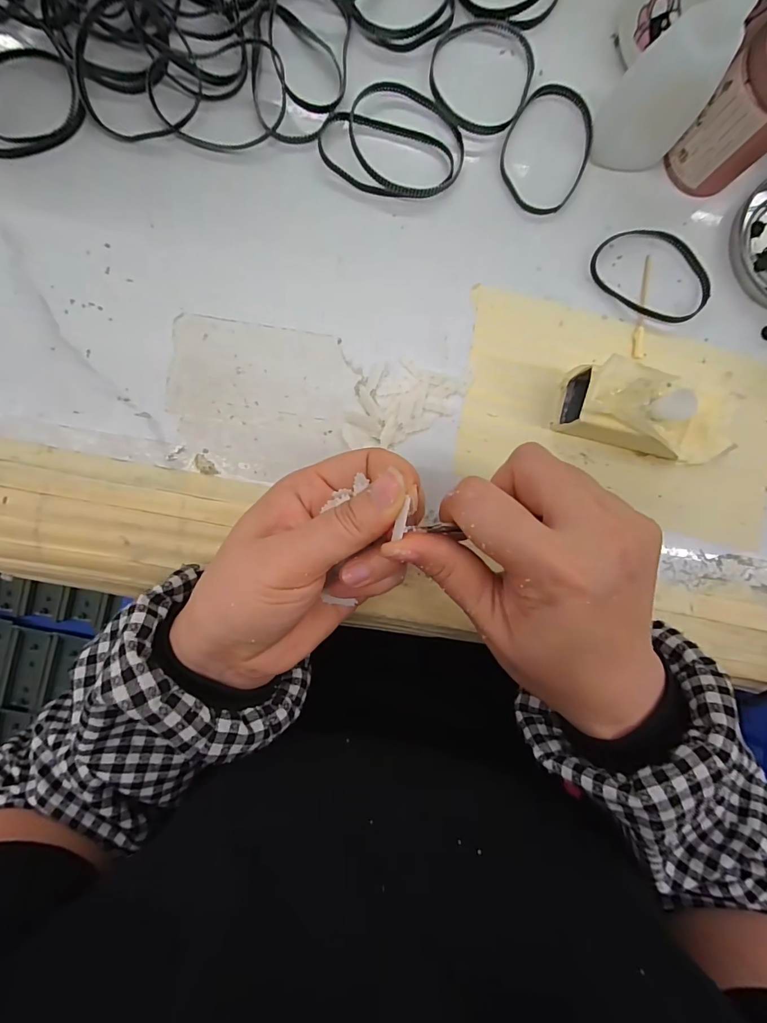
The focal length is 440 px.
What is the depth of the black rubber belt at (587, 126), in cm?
24.4
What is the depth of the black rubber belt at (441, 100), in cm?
24.0
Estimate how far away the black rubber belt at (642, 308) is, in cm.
25.2
